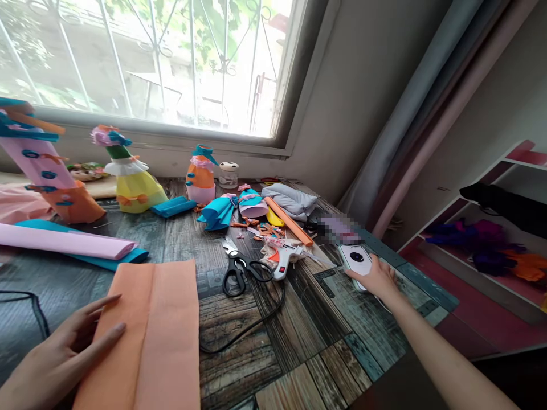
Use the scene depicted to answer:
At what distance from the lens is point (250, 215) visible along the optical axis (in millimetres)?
555

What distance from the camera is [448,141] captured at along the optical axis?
817 mm

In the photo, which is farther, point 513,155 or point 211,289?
point 513,155

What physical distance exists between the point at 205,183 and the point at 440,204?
125.8cm

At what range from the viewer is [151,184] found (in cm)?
50.5

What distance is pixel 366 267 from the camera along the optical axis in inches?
16.20

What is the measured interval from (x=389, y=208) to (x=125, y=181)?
3.407 feet

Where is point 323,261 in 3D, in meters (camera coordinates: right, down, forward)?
(0.127, 0.187, 0.434)

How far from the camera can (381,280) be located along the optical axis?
0.336 m

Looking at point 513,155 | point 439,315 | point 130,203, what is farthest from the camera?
point 513,155

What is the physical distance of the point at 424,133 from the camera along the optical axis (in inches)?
26.28

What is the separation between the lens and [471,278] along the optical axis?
2.728 feet

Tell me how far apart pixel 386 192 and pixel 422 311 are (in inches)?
27.38

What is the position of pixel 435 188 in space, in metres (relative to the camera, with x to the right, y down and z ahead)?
(0.979, -0.131, 0.955)

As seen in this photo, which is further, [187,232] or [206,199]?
[206,199]

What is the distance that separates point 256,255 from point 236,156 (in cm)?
57.6

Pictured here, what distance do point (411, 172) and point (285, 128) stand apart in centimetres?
62.4

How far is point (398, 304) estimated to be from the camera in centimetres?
29.0

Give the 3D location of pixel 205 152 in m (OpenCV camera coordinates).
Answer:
(-0.178, -0.188, 0.504)

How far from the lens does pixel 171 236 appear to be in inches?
17.96

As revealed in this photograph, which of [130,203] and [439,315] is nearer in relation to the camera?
[439,315]

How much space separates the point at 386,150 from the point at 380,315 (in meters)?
0.797

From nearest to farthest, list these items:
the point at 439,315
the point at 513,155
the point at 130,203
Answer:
the point at 439,315 < the point at 130,203 < the point at 513,155
